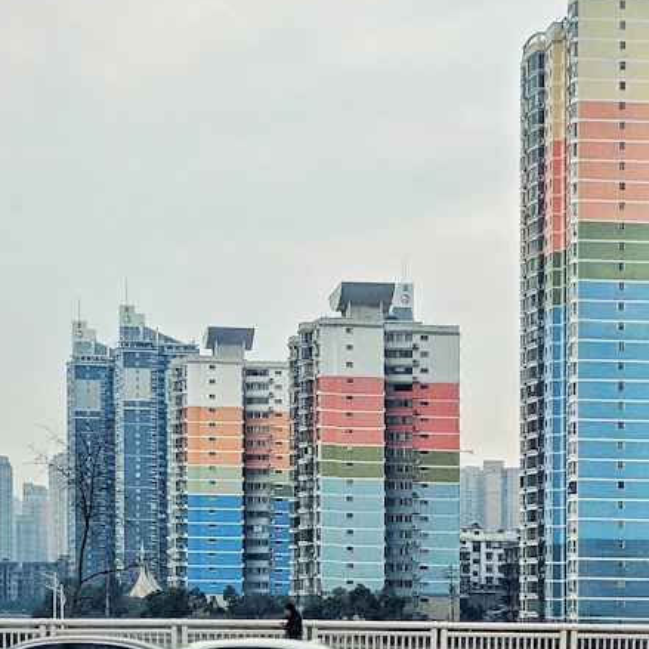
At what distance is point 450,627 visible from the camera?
97.9 ft

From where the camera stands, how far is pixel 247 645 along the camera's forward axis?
64.7 ft

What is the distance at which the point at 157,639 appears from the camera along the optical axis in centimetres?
2989

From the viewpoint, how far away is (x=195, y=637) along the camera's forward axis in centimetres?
3000

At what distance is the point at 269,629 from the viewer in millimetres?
32098

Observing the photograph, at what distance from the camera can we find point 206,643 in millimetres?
19599

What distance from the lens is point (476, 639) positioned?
30348 mm
